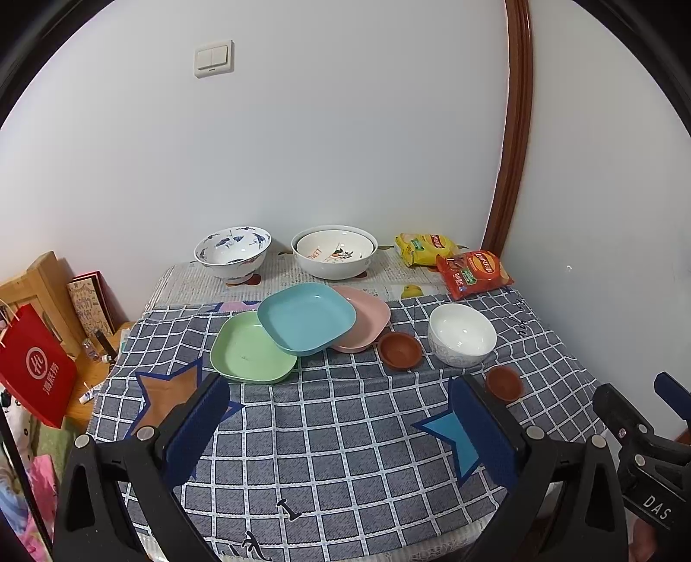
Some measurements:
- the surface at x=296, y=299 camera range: 46.3 centimeters.
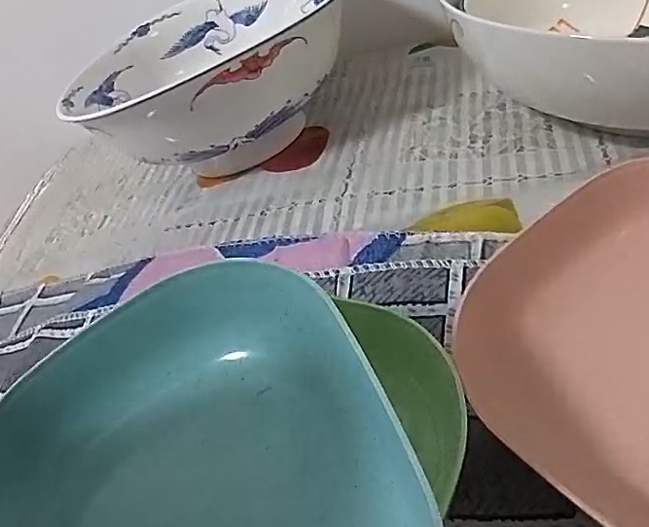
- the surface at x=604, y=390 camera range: 16.1 centimeters.
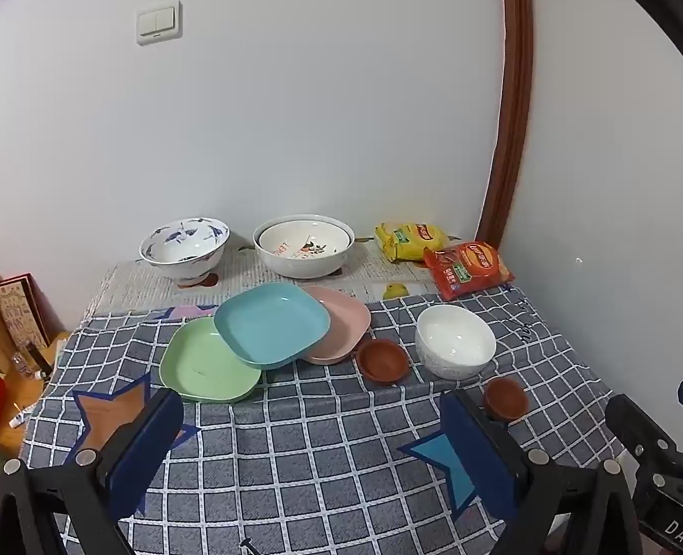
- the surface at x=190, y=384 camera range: 35.8 centimeters.
